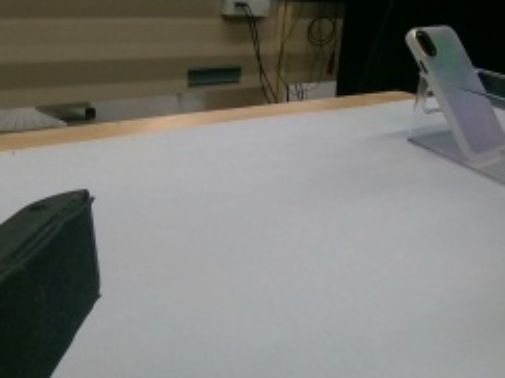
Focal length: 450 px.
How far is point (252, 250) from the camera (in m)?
0.28
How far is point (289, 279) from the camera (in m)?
0.26
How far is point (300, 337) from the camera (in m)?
0.22
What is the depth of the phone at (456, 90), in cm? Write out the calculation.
Real span ≈ 15.2 cm
Edge pixels: (425, 27), (491, 159)
Span in the image = sqrt((491 - 425)^2 + (159 - 27)^2) = 148 px
Distance from the camera = focal length * real span / span in the image = 450 * 15.2 / 148 = 46.2 cm
